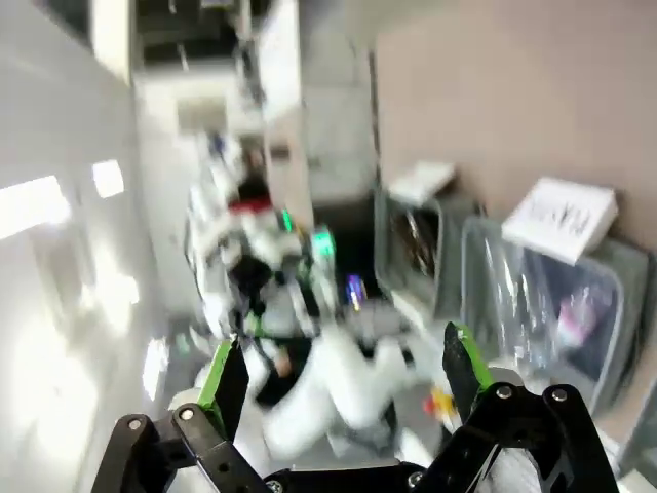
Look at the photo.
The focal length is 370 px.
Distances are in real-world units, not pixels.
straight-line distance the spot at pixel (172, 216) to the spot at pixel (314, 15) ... 3.37 m
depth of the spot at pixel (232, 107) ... 4.56 m
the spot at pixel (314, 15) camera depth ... 2.53 m
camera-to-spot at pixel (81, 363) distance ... 2.22 m
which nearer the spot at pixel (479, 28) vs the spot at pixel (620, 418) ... The spot at pixel (620, 418)
